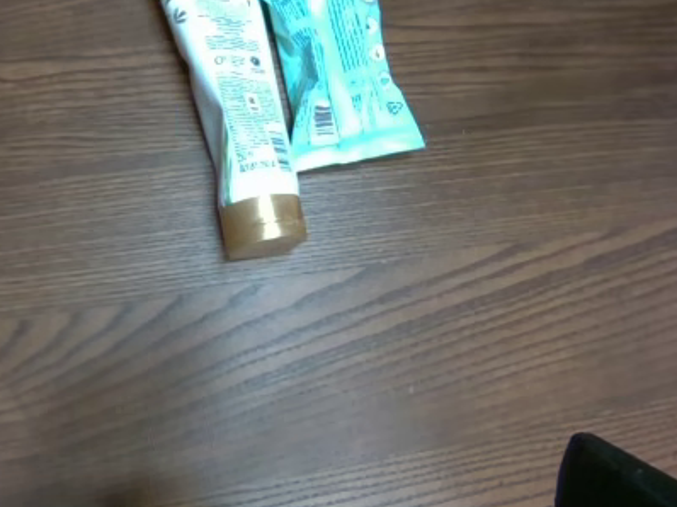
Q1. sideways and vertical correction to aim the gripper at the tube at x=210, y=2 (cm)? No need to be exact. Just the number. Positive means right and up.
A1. -3, 7

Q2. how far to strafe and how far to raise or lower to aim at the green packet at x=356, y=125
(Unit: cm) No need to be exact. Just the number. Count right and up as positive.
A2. 6, 0

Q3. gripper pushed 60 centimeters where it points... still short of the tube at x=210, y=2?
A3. no

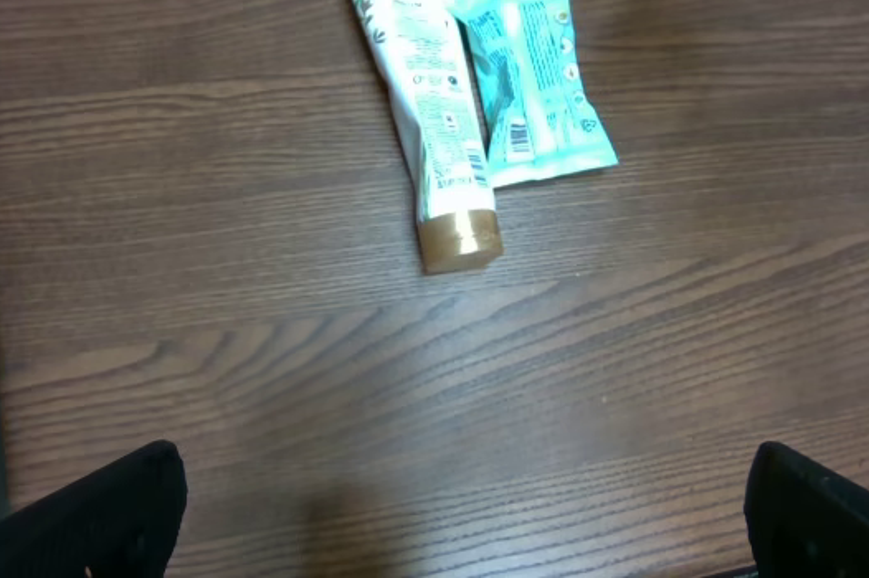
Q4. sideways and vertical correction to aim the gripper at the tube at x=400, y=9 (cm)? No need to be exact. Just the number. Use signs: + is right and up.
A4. -3, 8

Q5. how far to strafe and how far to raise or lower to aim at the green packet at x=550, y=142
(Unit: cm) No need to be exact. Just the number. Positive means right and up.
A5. 6, 0

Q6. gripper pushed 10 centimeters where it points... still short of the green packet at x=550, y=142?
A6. yes

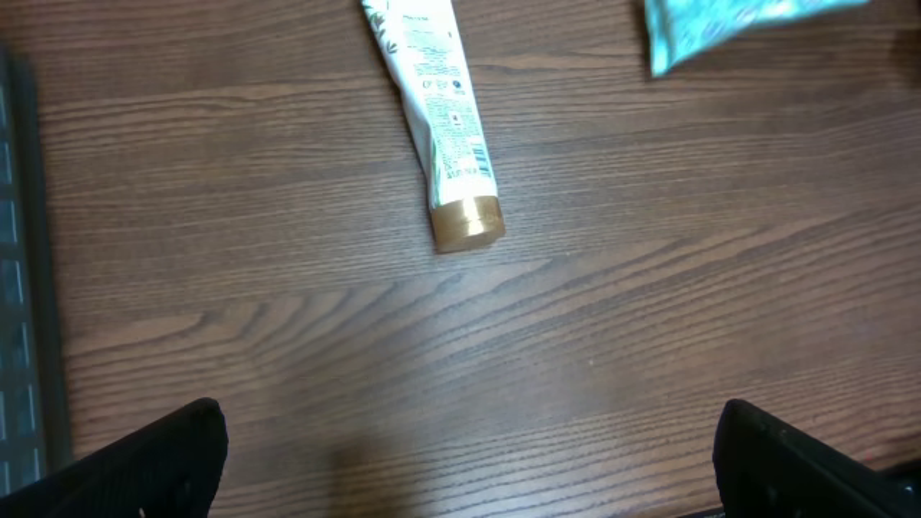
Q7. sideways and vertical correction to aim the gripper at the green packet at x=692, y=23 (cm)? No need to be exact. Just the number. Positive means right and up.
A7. 17, 8

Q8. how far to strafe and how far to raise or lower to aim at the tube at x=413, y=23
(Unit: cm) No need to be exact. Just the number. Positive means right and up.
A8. -3, 8

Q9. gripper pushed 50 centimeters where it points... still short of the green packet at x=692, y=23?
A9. no

